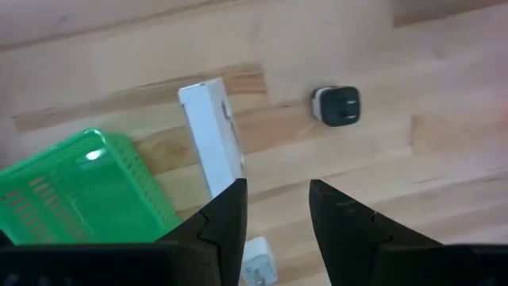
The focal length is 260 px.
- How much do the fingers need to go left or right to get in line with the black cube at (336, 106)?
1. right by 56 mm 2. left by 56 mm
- 1.
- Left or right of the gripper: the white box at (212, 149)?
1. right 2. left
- 2.
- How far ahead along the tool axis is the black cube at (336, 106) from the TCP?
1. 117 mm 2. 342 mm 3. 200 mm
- 1.
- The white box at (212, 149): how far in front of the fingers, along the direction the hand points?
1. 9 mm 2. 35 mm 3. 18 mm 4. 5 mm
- 2.
